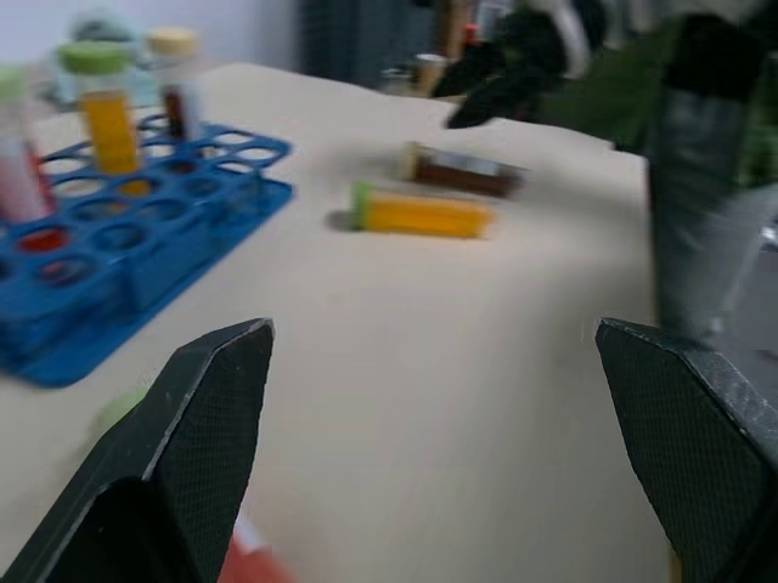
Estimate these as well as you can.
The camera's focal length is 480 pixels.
Q: Suppose this picture is shown in a mirrored, selfie-style preview. Does the yellow tube appear on the right or left side of the pale green cap @ (85, 61)?
A) right
B) left
A: B
Q: If you're looking at the yellow tube in the image and want to look at the pale green cap @ (85, 61) next, which way do you shift your gaze, left or right?
A) right
B) left
A: B
